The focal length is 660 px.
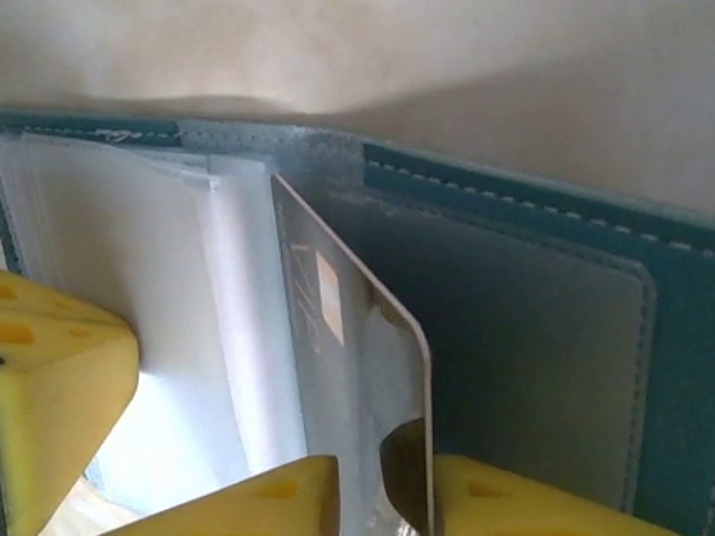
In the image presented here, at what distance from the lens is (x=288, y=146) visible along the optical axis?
0.11 metres

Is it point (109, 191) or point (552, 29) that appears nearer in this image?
point (552, 29)

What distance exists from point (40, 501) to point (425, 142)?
0.09 metres

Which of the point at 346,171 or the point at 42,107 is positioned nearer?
the point at 346,171

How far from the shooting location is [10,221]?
14.8 cm

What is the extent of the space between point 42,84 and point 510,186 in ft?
0.32

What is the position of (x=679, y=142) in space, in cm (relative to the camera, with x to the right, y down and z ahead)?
(4.2, -1.6, 8.3)

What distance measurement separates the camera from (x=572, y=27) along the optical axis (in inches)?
3.27

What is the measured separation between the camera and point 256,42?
0.348 feet

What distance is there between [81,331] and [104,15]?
0.06m

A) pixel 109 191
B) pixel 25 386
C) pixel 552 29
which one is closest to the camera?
pixel 552 29

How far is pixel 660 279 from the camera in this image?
9.1 cm

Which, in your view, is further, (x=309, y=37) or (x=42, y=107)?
(x=42, y=107)

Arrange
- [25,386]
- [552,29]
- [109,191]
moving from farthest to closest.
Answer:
[109,191], [25,386], [552,29]

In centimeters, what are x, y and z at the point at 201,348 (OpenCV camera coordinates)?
(-3.1, 1.6, 13.3)

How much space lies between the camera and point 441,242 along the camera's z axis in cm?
10.5

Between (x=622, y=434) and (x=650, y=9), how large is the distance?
0.210 ft

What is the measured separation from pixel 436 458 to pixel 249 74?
0.07 metres

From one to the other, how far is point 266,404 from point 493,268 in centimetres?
5.6

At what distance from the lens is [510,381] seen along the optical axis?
4.30 inches

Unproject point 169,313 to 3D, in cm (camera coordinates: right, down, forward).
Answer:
(-3.7, 0.9, 13.3)

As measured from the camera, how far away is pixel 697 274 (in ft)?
0.29

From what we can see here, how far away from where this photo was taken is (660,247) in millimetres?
89
